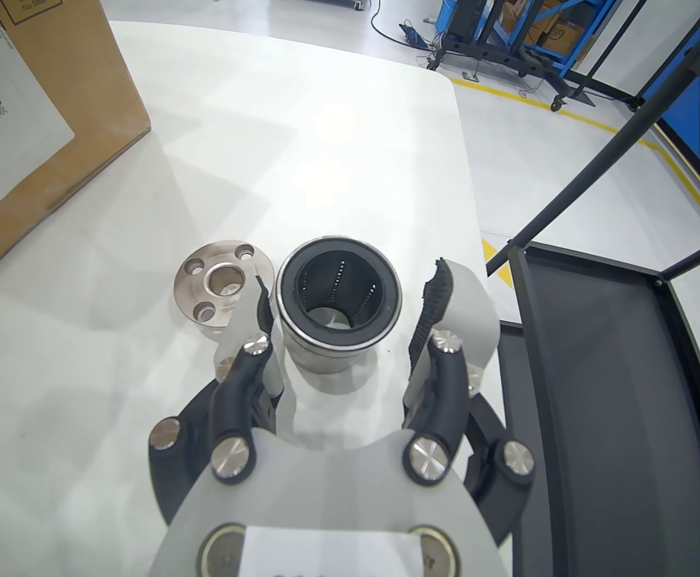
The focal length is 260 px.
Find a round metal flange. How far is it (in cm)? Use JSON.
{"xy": [210, 279], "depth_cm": 15.7}
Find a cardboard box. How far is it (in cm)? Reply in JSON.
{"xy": [71, 107], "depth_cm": 16.9}
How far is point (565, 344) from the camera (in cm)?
41.5
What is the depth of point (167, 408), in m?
0.139
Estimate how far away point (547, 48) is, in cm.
198.9
